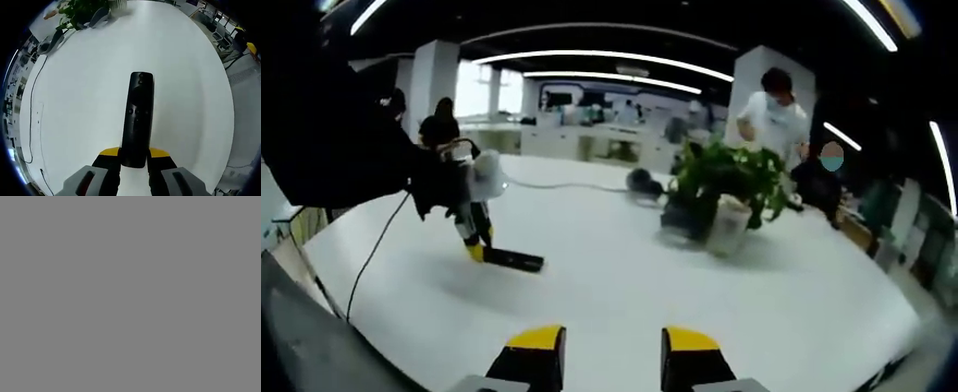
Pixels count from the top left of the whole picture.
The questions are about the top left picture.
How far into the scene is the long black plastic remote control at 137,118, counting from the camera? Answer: 11.4 centimetres
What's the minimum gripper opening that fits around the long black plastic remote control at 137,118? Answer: 3.8 centimetres
